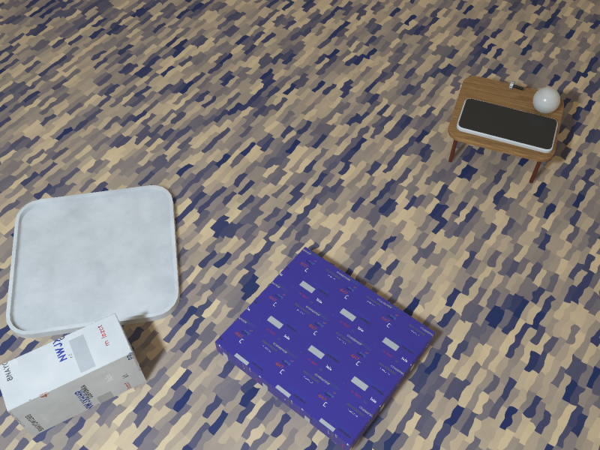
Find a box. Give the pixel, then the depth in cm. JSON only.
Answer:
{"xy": [325, 346], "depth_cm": 95.3}

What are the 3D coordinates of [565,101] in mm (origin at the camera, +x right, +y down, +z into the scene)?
(488, -227, 1266)

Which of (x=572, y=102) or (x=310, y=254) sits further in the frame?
(x=572, y=102)

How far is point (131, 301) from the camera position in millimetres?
1029

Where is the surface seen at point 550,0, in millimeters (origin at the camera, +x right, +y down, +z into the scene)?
(523, -468, 1436)

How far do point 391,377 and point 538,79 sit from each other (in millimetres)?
691

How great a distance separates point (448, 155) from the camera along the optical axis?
3.916 feet

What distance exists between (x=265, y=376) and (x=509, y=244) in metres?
0.44

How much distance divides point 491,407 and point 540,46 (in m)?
0.76

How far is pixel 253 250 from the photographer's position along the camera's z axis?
108.4 centimetres

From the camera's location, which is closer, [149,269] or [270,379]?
[270,379]

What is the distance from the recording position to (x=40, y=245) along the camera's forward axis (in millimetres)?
1089

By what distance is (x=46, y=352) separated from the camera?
2.897 feet

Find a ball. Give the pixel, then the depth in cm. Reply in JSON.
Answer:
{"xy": [546, 100], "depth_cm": 111.4}

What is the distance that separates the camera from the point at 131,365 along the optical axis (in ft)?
2.97

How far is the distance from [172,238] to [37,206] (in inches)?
9.55

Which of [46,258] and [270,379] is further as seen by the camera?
[46,258]

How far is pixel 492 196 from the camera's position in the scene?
1.14 metres

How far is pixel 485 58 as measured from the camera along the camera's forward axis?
1.33m
